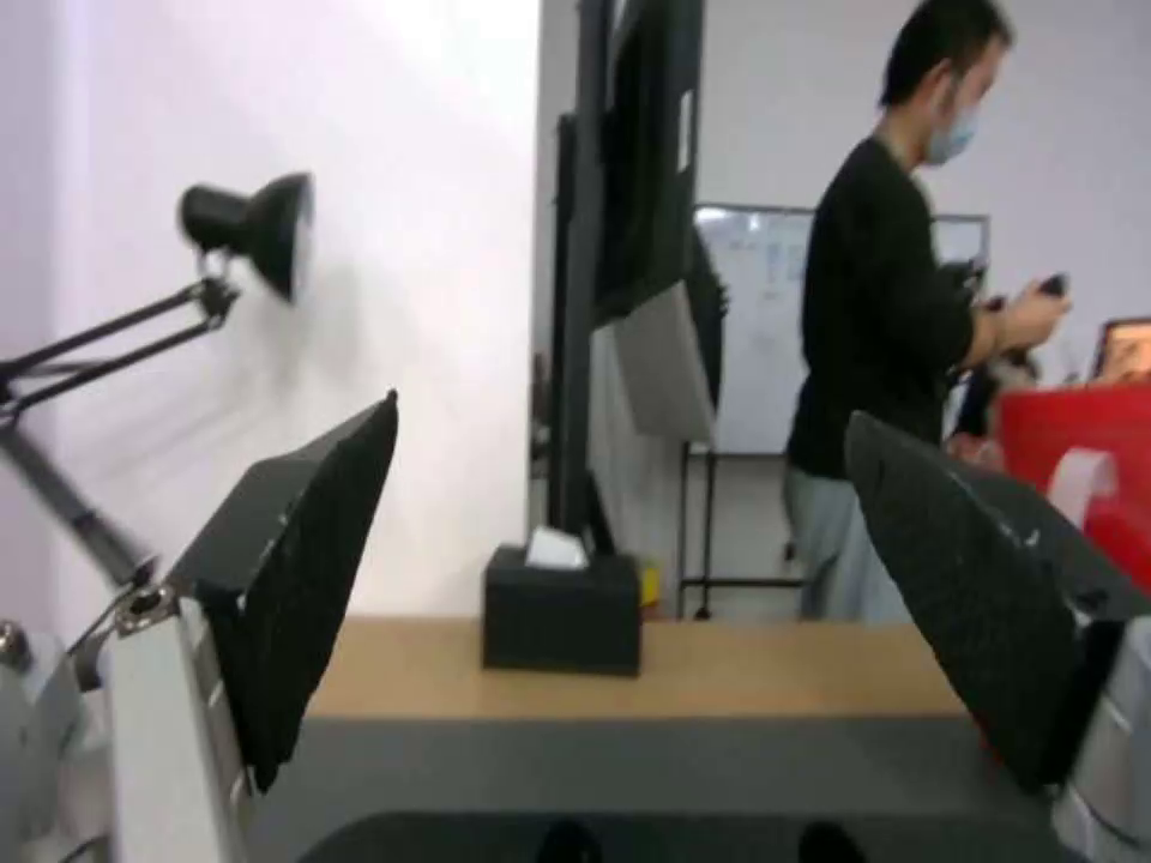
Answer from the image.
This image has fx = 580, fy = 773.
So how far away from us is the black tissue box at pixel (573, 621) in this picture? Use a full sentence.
The z-distance from the camera to the black tissue box at pixel (573, 621) is 69.0 centimeters.
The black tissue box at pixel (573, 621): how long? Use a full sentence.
At full length, the black tissue box at pixel (573, 621) measures close to 18.4 centimeters.
